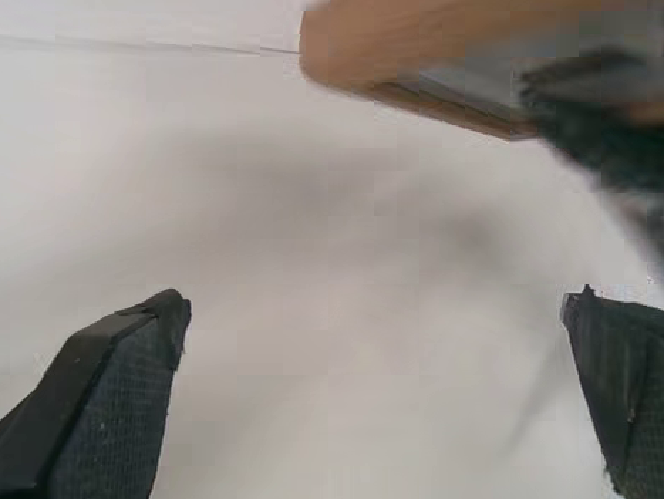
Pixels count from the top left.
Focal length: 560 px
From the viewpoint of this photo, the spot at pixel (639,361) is 7.7 cm away.
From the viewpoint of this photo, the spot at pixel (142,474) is 8.0 cm away.
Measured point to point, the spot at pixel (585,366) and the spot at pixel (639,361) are 1.8 cm apart.
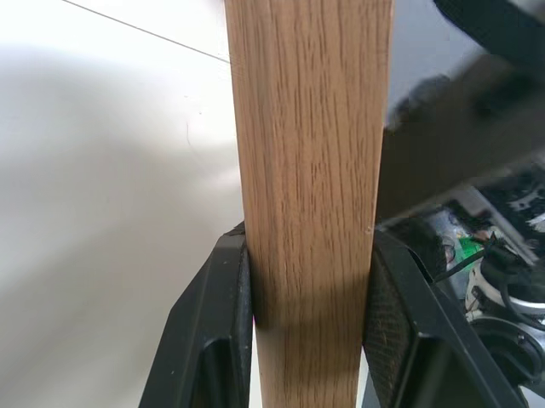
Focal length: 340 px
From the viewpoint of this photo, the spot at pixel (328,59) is 6.0 cm away.
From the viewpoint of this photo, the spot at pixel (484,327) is 29.4 cm away.
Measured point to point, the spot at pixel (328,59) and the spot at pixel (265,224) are 3.4 cm apart.
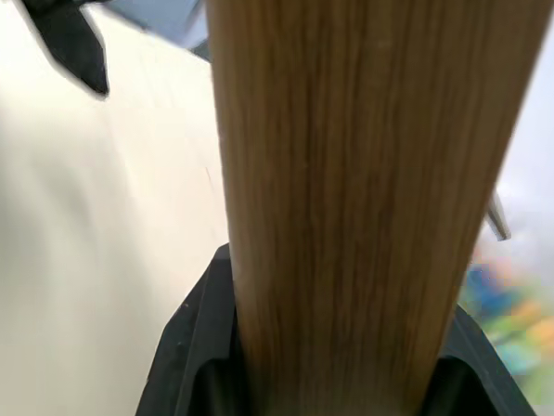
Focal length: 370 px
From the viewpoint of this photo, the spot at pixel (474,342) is 6.3 cm away.
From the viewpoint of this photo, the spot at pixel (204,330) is 6.1 cm away.
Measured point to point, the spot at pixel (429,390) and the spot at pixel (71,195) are 28.0 cm apart.
